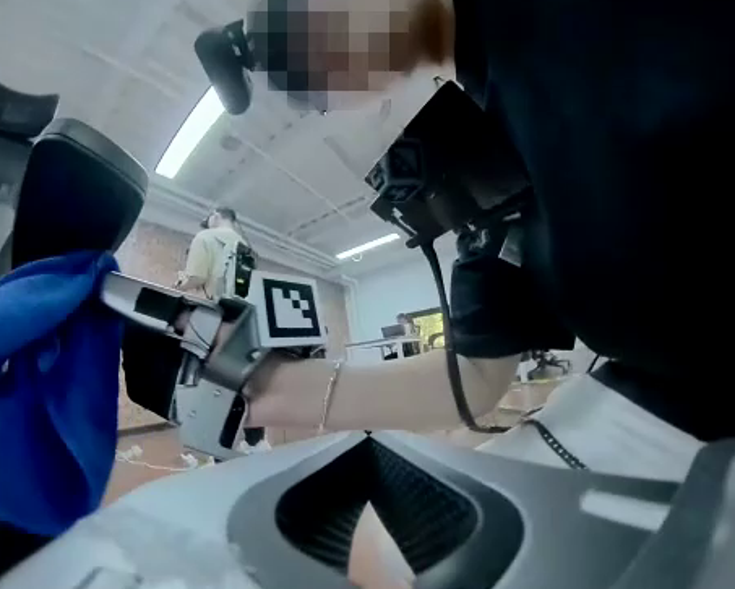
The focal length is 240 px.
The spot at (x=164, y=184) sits 2298 millimetres from the camera.
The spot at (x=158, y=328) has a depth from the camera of 153 millimetres.
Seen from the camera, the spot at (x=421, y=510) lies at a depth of 67 millimetres.
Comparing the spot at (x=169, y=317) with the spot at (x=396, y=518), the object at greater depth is the spot at (x=169, y=317).
